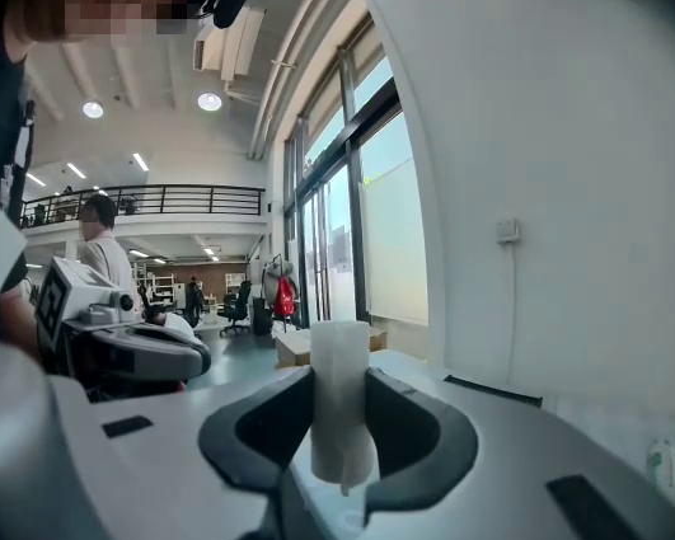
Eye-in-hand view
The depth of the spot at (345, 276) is 2.2 meters.
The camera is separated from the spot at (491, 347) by 0.6 meters.
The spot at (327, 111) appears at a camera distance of 2.8 meters.
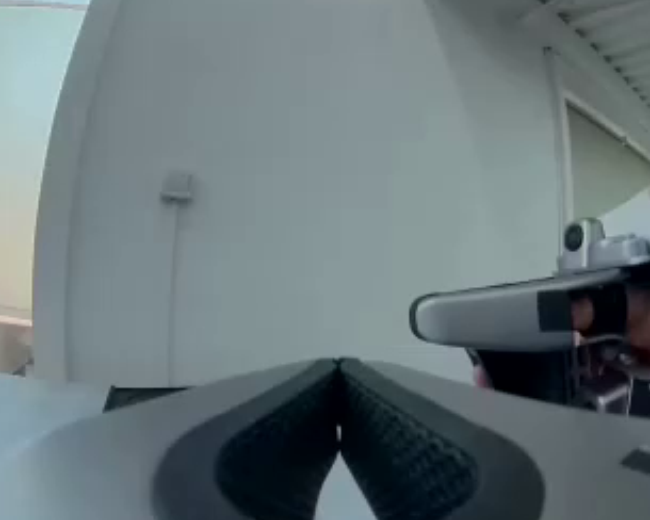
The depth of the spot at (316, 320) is 1.0 meters.
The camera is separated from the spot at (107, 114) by 0.7 meters.
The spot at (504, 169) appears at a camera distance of 1.4 meters.
